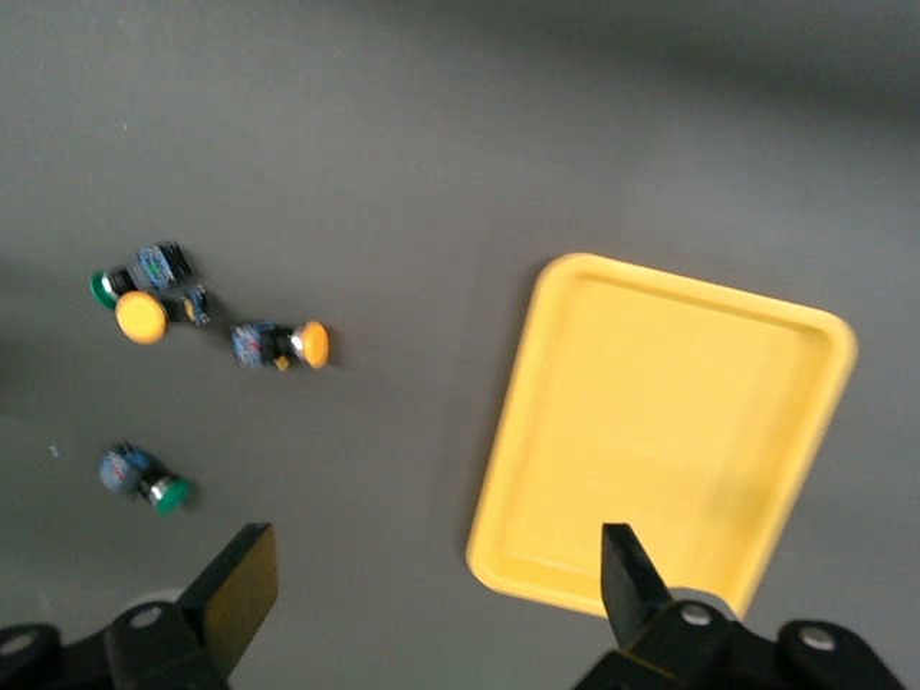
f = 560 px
(1) Report the depth value at the yellow tray. In cm, please.
Solution: approx. 50.5 cm
(2) I need the width of the yellow button at (138, 312). In cm, please.
Solution: approx. 4.3 cm
(3) Give the 3D distance separating the yellow button at (138, 312) and the yellow tray at (672, 398). In cm, please.
Solution: approx. 46.4 cm
